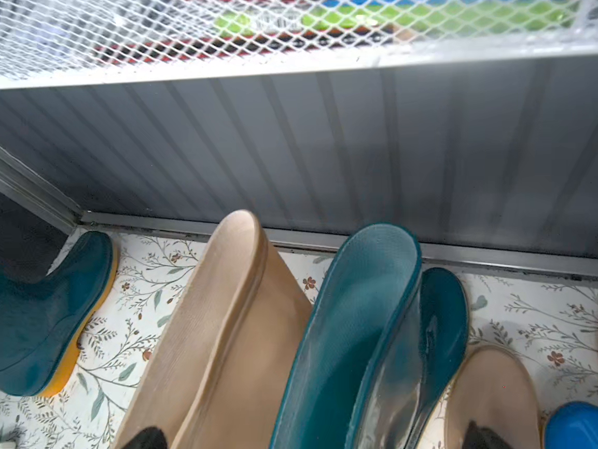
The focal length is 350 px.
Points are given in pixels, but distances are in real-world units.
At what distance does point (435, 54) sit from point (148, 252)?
1.889 ft

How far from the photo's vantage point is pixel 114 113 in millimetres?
444

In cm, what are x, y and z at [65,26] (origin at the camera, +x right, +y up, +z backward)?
(-11.8, 9.3, -19.1)

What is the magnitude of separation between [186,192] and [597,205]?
1.712 feet

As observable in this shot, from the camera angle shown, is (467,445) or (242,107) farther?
(242,107)

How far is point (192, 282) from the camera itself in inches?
8.28

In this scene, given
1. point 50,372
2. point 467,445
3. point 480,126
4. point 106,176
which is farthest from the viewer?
point 106,176

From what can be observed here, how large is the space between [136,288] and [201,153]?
255 mm

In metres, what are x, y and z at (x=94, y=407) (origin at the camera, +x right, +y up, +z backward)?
(-0.283, -0.239, -0.490)

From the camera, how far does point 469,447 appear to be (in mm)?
88

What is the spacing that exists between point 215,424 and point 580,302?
40.8cm

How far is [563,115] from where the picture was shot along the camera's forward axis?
0.273 meters

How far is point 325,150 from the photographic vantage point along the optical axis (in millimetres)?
388

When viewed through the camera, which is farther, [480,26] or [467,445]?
[480,26]

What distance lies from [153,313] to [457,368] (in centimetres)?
43.2

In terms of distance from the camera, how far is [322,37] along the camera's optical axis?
0.144m

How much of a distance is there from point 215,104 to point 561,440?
0.449m

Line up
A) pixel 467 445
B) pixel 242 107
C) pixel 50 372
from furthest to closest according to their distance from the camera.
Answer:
pixel 50 372 → pixel 242 107 → pixel 467 445

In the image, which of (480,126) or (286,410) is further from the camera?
(480,126)

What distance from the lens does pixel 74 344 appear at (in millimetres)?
533

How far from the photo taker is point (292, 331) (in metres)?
0.249

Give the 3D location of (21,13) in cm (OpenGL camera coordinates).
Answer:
(-13.7, 9.7, -18.9)

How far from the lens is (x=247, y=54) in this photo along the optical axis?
0.506 ft
